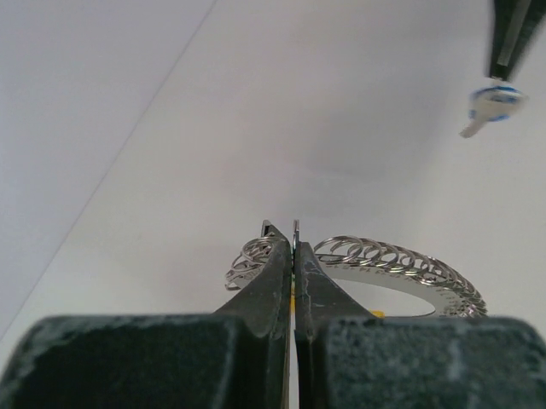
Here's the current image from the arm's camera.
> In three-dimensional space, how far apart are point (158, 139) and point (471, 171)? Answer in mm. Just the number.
475
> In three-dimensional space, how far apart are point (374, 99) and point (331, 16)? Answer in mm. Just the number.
192
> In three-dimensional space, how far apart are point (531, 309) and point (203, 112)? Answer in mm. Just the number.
494
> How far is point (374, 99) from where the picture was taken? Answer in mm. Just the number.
416
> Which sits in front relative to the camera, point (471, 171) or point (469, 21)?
point (471, 171)
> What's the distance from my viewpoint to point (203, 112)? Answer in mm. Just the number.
581
